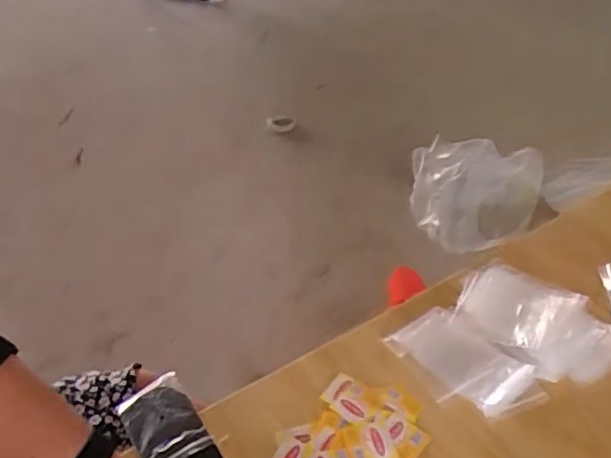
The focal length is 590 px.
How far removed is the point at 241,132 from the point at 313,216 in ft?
1.622

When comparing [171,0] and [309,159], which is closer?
[309,159]

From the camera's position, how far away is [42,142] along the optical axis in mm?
1994

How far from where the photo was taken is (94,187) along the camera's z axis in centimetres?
194.4

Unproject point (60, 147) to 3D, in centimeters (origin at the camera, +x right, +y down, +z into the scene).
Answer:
(-82.5, -27.4, 199.7)

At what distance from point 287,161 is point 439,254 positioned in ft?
2.032

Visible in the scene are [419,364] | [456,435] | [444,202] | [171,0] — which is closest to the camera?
[456,435]

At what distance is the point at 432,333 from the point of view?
0.639m

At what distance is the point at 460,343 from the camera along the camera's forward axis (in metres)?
0.622

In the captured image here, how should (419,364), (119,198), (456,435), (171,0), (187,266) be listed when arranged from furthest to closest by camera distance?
(171,0) → (119,198) → (187,266) → (419,364) → (456,435)

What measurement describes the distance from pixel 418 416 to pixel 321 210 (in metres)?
1.112

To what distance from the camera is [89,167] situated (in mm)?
1994

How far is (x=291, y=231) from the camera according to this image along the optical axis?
1.627 metres

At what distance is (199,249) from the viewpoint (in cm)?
173.2

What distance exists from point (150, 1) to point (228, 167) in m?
1.204

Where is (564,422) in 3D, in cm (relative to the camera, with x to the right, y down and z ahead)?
(24.1, 18.0, 55.0)

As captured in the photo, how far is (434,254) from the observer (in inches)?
56.10

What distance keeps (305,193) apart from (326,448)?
3.985ft

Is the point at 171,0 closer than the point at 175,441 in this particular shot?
No

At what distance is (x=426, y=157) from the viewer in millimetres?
1518

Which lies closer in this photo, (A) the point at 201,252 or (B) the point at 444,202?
(B) the point at 444,202

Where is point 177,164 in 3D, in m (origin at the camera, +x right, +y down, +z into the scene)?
(-0.433, -0.219, 2.005)

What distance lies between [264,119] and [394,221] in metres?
0.621
